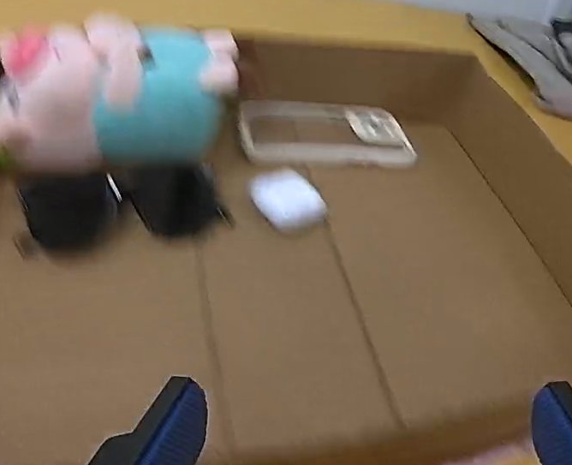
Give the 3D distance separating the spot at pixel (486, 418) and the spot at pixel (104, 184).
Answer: 0.253 m
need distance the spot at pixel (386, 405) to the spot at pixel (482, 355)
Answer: 0.075 m
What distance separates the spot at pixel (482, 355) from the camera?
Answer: 0.294 m
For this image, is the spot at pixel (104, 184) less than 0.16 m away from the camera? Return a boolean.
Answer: false
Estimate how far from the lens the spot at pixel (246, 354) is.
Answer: 0.276 m
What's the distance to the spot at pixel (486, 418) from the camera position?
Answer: 0.186 m
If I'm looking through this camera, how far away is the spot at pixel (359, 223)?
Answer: 0.369 m
